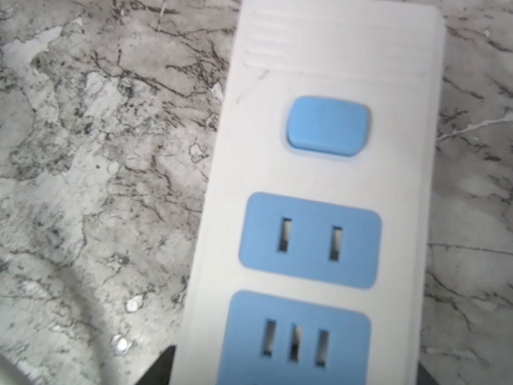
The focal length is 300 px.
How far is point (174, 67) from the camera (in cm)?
12.6
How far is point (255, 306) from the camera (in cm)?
6.8
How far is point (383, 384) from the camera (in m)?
0.064
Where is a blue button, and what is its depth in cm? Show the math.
Pixel: (328, 124)
Endpoints: (288, 119), (367, 131)
Size in pixels = √((367 − 288)² + (131 − 119)²) = 80 px
Actual size ≈ 1.9 cm
Distance = focal length × actual size ÷ size in pixels = 300 × 1.9 ÷ 80 = 7.1 cm
